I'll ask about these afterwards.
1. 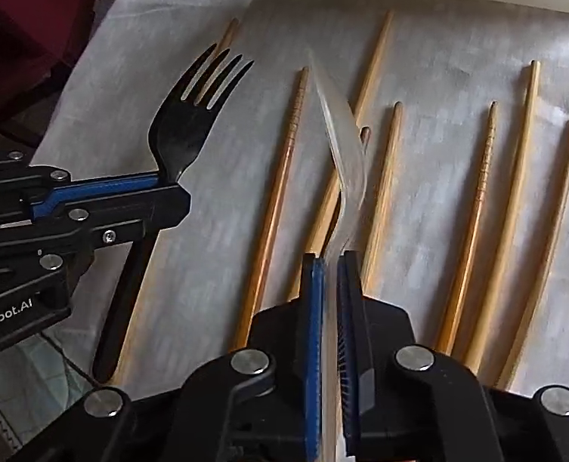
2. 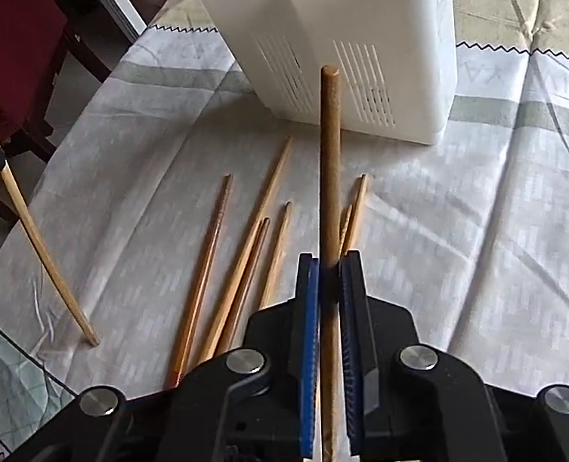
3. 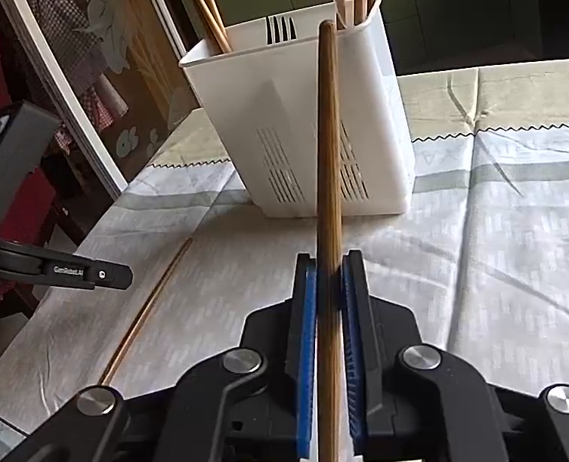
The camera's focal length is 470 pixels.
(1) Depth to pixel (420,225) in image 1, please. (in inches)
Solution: Roughly 7.0 in.
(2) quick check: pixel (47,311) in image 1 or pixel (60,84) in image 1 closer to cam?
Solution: Pixel (47,311) in image 1.
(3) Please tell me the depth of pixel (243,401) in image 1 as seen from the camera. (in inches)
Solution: Roughly 3.3 in.
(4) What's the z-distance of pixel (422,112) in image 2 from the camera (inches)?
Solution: Roughly 10.2 in.
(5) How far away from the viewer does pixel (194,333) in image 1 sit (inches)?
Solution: Roughly 8.5 in.
